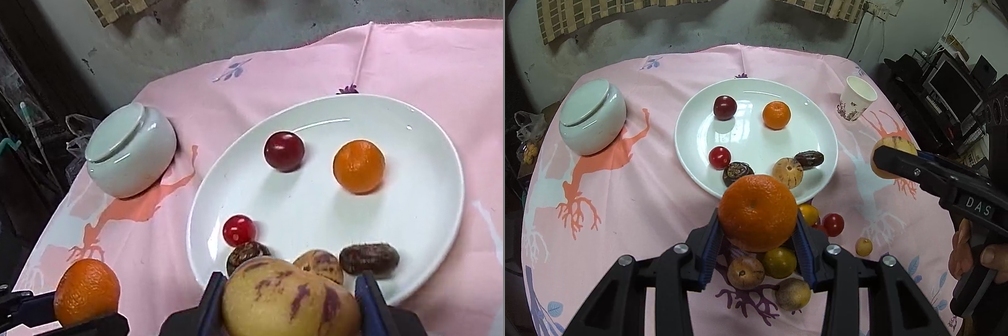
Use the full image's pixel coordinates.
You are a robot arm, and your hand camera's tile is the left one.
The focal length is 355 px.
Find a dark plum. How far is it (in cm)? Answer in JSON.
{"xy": [283, 151], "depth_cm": 35.0}
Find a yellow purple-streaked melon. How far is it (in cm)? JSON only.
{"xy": [290, 323], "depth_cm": 9.6}
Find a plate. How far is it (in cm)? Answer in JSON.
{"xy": [414, 229], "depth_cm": 27.6}
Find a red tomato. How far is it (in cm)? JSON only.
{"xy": [239, 229], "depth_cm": 31.2}
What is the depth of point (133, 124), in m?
0.418
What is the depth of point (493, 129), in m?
0.303
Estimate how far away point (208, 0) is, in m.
0.938
